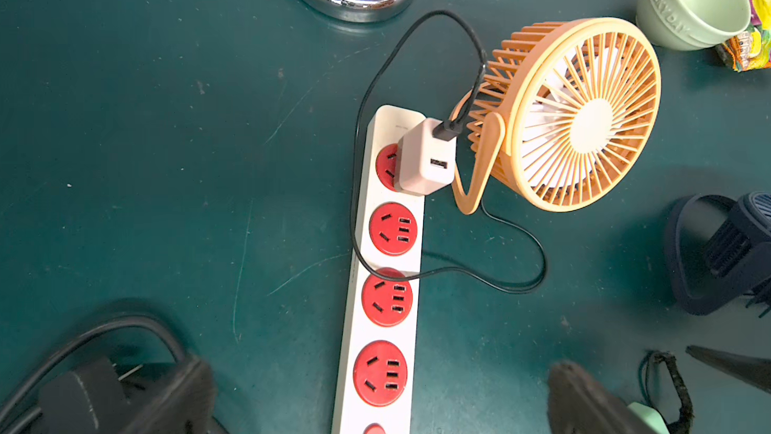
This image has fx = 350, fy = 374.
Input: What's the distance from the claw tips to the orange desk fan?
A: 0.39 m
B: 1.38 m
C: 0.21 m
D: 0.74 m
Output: C: 0.21 m
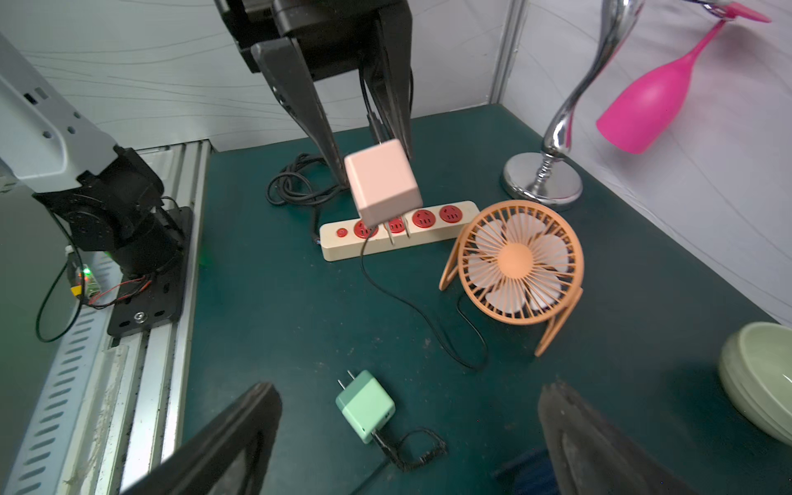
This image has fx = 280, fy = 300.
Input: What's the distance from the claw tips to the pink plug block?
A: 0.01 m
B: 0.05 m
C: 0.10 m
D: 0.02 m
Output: C: 0.10 m
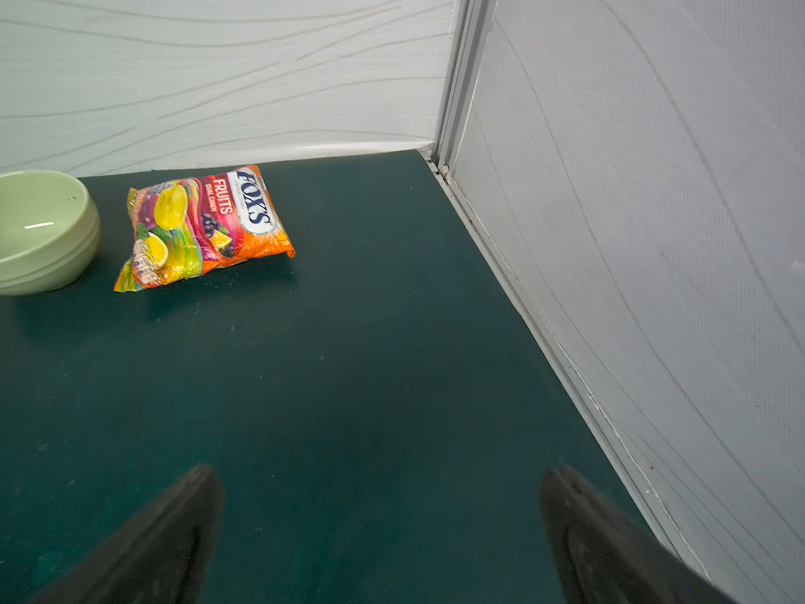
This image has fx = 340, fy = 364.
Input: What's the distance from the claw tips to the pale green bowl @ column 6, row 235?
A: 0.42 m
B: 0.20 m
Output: A: 0.42 m
